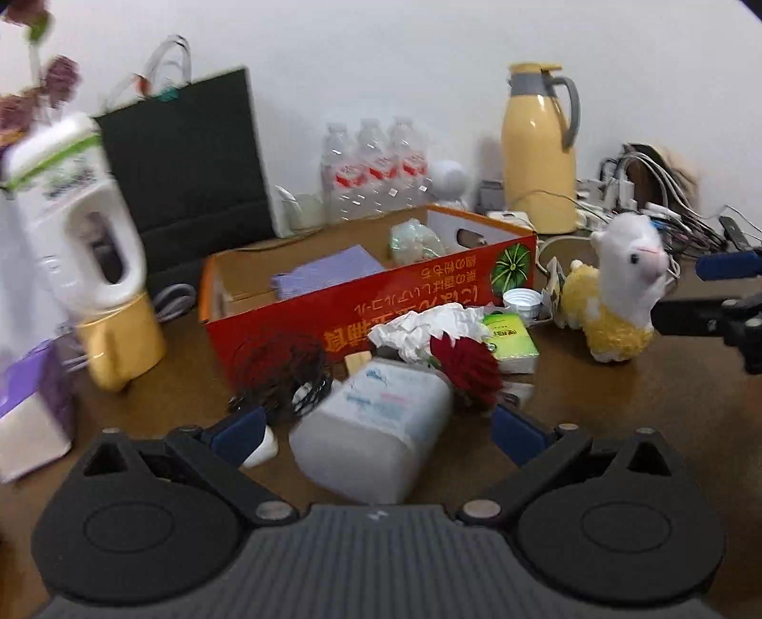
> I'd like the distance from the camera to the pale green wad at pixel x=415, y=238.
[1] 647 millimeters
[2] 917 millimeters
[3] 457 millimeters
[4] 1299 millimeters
[3] 457 millimeters
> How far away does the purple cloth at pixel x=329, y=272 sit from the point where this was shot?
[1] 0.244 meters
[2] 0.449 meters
[2] 0.449 meters
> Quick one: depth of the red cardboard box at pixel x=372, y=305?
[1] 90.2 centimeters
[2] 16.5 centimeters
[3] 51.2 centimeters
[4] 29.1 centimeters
[4] 29.1 centimeters
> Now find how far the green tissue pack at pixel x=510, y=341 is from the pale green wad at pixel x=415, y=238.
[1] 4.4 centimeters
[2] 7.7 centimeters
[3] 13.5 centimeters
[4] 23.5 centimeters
[4] 23.5 centimeters
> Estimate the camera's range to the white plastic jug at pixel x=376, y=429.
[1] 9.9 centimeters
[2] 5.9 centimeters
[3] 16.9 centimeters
[3] 16.9 centimeters
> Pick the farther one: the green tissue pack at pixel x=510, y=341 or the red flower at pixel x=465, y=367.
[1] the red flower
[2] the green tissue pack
[2] the green tissue pack
